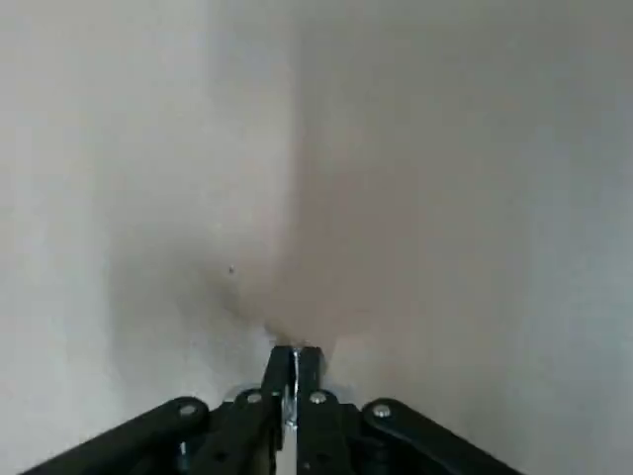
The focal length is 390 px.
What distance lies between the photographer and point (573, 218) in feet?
0.523

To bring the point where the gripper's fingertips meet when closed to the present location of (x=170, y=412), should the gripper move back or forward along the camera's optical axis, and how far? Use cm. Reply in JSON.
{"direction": "back", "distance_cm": 5.5}

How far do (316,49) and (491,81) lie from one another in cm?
6.9

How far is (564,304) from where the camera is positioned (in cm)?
16.7

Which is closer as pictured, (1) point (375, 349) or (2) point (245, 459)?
(2) point (245, 459)

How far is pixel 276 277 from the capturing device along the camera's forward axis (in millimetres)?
162

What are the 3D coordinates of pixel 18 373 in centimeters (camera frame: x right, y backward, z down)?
(-13.3, -16.9, 5.8)

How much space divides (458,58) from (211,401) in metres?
0.177

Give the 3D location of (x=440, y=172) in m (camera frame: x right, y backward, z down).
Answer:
(0.049, -0.155, -0.028)

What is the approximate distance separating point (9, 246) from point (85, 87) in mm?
74

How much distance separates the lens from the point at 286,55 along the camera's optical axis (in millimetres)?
145

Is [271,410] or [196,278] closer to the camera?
[271,410]

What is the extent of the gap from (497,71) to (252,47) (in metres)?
0.095

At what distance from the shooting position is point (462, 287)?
16.4cm

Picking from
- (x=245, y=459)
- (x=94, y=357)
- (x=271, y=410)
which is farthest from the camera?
(x=94, y=357)

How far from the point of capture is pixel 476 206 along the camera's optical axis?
0.158 metres

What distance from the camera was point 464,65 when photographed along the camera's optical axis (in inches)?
5.79

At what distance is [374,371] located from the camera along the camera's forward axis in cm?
17.1

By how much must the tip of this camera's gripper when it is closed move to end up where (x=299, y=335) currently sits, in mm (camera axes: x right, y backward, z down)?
(0, -11, -10)

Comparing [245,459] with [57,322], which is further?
[57,322]

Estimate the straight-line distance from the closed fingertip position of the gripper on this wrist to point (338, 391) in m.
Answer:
0.029

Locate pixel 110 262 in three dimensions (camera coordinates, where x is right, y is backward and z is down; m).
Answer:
(-0.087, -0.160, 0.008)

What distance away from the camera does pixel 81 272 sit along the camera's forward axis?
6.32 inches

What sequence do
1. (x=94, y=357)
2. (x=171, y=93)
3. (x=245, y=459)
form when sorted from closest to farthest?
(x=245, y=459) → (x=171, y=93) → (x=94, y=357)

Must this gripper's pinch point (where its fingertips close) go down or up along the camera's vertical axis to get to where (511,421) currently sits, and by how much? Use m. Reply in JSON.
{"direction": "down", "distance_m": 0.032}

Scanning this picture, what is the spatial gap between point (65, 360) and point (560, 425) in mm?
228

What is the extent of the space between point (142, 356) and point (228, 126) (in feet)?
0.349
